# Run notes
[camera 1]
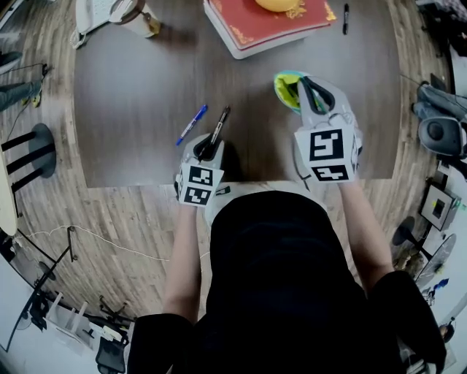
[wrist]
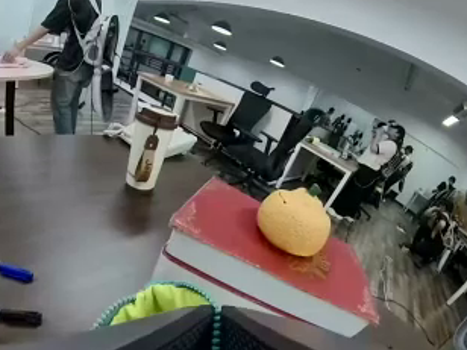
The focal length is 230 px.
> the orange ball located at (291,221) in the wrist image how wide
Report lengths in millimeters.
97 mm
